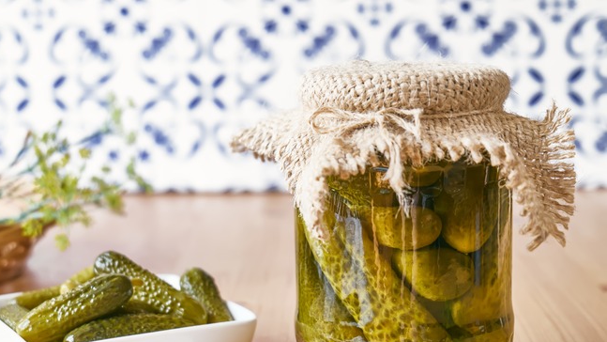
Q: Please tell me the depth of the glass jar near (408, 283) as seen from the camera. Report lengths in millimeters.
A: 612 millimeters
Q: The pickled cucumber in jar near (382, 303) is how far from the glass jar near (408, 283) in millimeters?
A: 15 millimeters
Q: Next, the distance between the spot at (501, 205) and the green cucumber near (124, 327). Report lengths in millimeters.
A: 192 millimeters
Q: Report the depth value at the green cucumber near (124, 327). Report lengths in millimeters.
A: 678 millimeters
